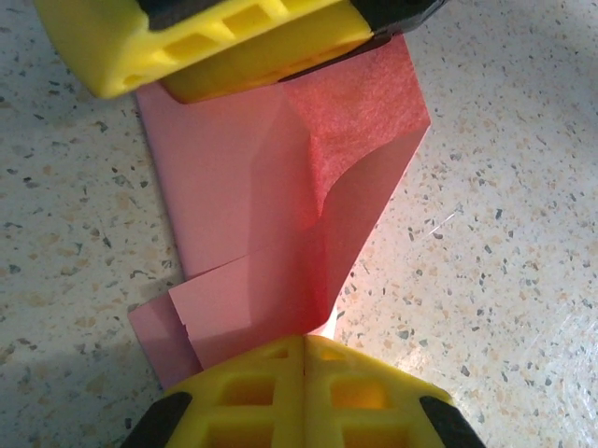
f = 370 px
Give me the depth of the paper located at x=271, y=215. Reply in plain English.
=> I'd say 11.1 centimetres.
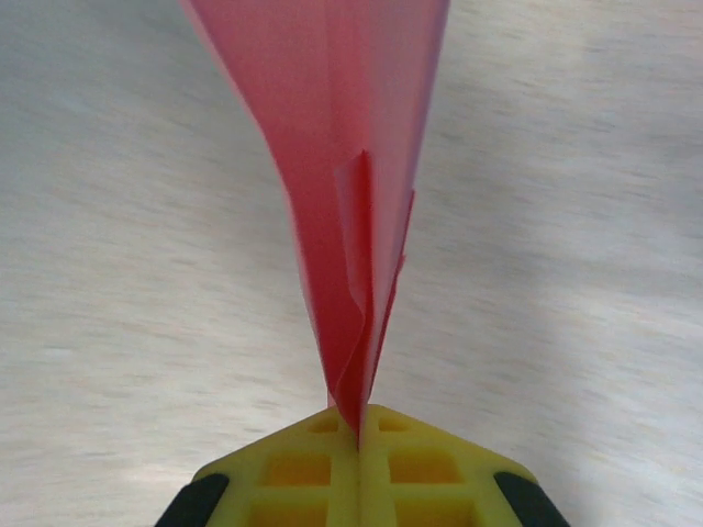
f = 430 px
Give me the depth of the spot at x=105, y=482. Reply in plain English.
=> I'd say 25.6 centimetres.
